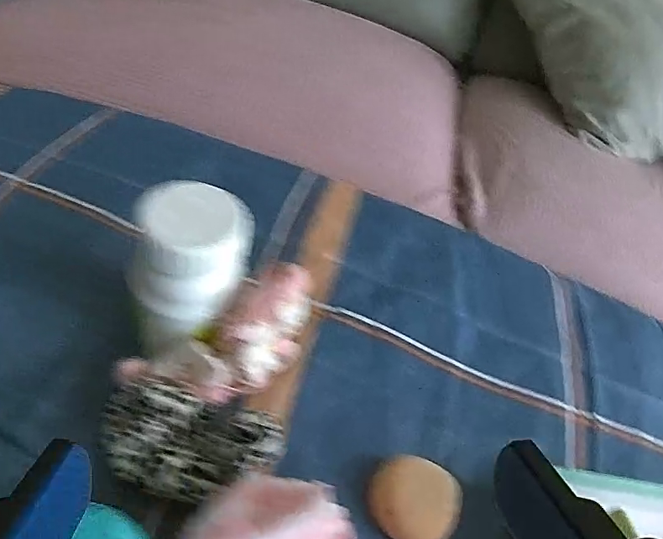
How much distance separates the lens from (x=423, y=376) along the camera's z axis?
1.044 ft

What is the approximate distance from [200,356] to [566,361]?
0.275 meters

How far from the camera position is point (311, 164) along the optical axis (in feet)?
1.563

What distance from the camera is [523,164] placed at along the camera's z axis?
597 mm

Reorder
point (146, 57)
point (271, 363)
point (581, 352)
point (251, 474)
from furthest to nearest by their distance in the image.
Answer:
1. point (146, 57)
2. point (581, 352)
3. point (271, 363)
4. point (251, 474)

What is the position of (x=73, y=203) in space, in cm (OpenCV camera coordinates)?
(-18.3, -4.9, 33.4)

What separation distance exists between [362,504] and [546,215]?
0.398 metres

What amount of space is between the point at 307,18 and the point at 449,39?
0.964 feet

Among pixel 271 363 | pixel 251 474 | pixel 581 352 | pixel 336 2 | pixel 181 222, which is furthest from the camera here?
pixel 336 2

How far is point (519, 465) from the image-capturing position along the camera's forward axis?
9.8cm

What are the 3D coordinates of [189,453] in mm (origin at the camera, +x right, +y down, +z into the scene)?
(-63, 82, 213)

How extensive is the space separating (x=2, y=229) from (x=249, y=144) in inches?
9.55

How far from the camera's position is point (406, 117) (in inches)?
23.75

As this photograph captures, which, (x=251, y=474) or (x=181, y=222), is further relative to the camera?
(x=181, y=222)

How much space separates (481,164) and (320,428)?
1.433 feet

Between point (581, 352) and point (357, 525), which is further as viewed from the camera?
point (581, 352)

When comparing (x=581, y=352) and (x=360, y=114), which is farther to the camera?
(x=360, y=114)

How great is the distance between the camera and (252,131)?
1.593 ft

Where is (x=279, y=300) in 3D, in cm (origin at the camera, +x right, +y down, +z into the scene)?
(-2.5, 1.4, 24.3)

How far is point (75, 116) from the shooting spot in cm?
41.9

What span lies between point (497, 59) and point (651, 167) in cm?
35.2

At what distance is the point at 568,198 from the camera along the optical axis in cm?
56.1

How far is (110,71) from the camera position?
0.507 m
